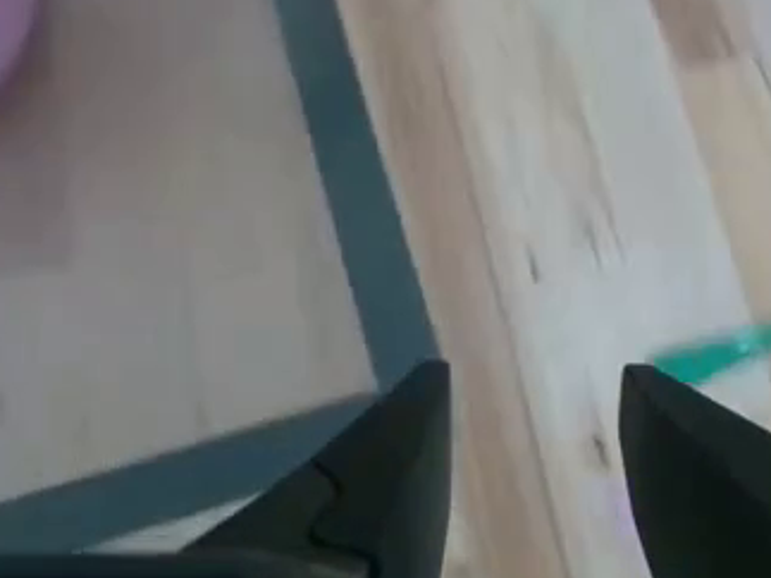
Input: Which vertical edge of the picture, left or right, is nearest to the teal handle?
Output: right
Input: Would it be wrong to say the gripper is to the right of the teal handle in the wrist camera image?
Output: yes
